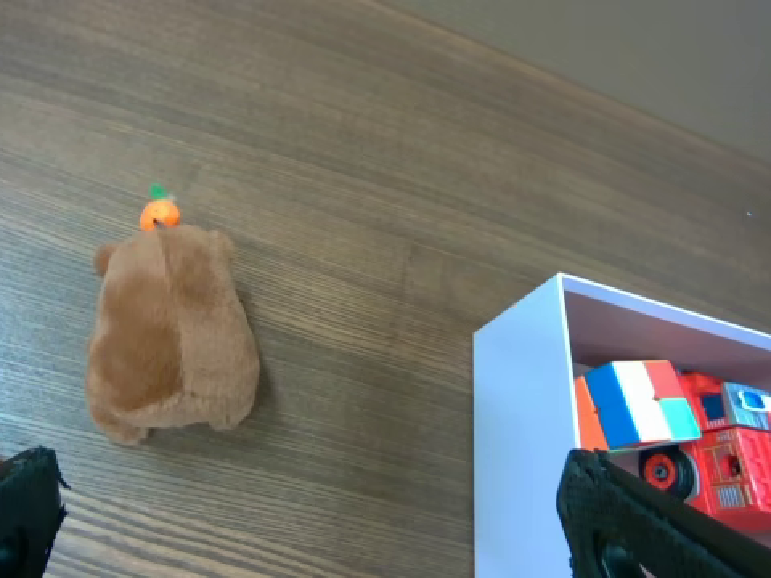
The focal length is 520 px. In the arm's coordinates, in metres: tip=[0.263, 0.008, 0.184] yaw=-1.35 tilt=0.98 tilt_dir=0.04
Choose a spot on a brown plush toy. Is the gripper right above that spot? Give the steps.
Brown plush toy: pixel (174, 354)
Going straight down, the gripper lands at: (208, 536)
Error right in the image: about -0.028 m
Error up in the image: about 0.065 m
Image right, in the arm's axes = (cos(yaw), sin(yaw)) = (cos(-1.35), sin(-1.35)) = (0.219, -0.976)
Image up, in the arm's axes = (-sin(yaw), cos(yaw)) = (0.976, 0.219)
Move = error right * image right + error up * image up = -0.028 * (0.219, -0.976) + 0.065 * (0.976, 0.219) = (0.057, 0.042) m
Target = tip + move = (0.263, 0.008) + (0.057, 0.042) = (0.320, 0.050) m
Distance to move = sqrt(0.057^2 + 0.042^2) = 0.071 m
Lined up (within 0.02 m)? 0.071 >= 0.02, so no
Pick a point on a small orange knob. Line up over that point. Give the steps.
Small orange knob: pixel (159, 215)
Going straight down, the gripper lands at: (208, 536)
Error right in the image: about -0.047 m
Error up in the image: about 0.154 m
Image right, in the arm's axes = (cos(yaw), sin(yaw)) = (cos(-1.35), sin(-1.35)) = (0.219, -0.976)
Image up, in the arm's axes = (-sin(yaw), cos(yaw)) = (0.976, 0.219)
Move = error right * image right + error up * image up = -0.047 * (0.219, -0.976) + 0.154 * (0.976, 0.219) = (0.140, 0.080) m
Target = tip + move = (0.263, 0.008) + (0.140, 0.080) = (0.403, 0.088) m
Distance to move = sqrt(0.140^2 + 0.080^2) = 0.161 m
Lined up to begin with (within 0.02 m)? 0.161 >= 0.02, so no
